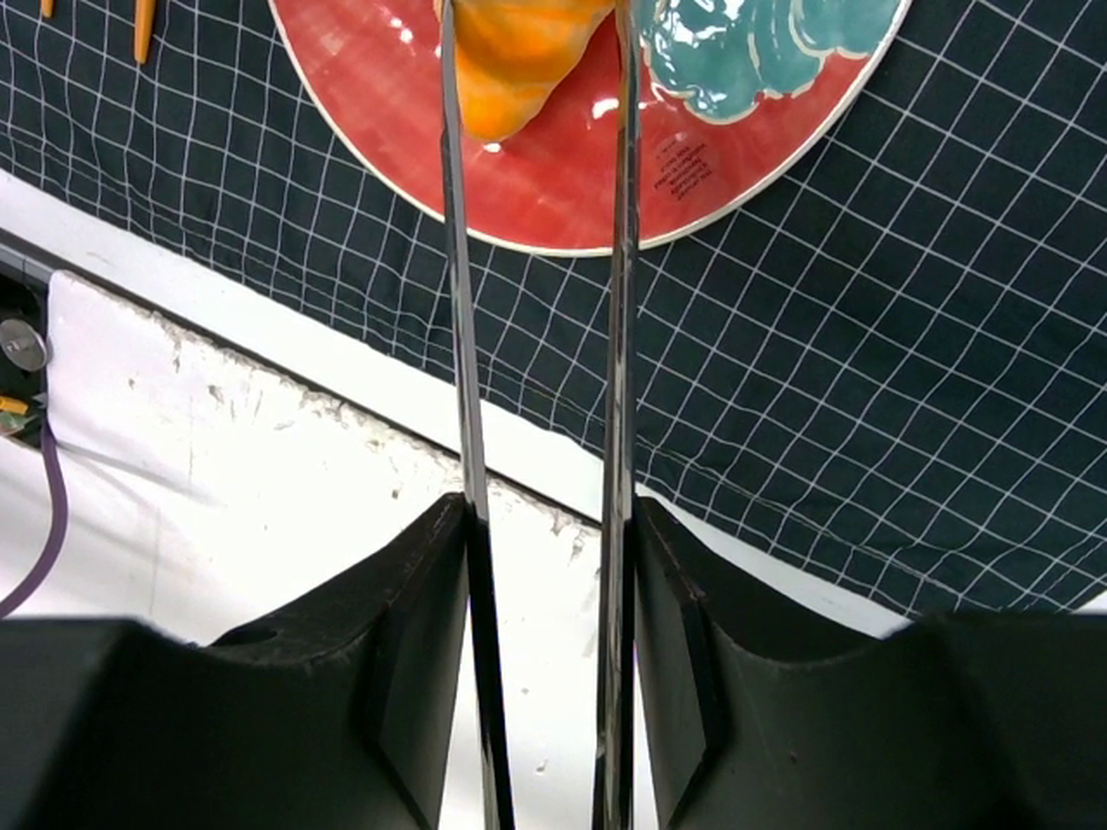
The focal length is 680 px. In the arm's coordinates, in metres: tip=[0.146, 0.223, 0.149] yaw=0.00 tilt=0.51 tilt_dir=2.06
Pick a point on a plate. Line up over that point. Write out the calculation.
Plate: pixel (751, 78)
Spot straight below the gripper: (644, 325)
Error right in the image ≈ 0.034 m
Error up in the image ≈ 0.090 m
Image right, in the arm's axes = (cos(yaw), sin(yaw)) = (cos(0.00), sin(0.00)) = (1.000, 0.000)
Image up, in the arm's axes = (-sin(yaw), cos(yaw)) = (0.000, 1.000)
Move = error right * image right + error up * image up = 0.034 * (1.000, 0.000) + 0.090 * (0.000, 1.000) = (0.034, 0.090) m
Target = tip + move = (0.146, 0.223) + (0.034, 0.090) = (0.180, 0.313) m
Distance to move = sqrt(0.034^2 + 0.090^2) = 0.096 m
Lined up to begin with (within 0.02 m)? 0.096 >= 0.02, so no
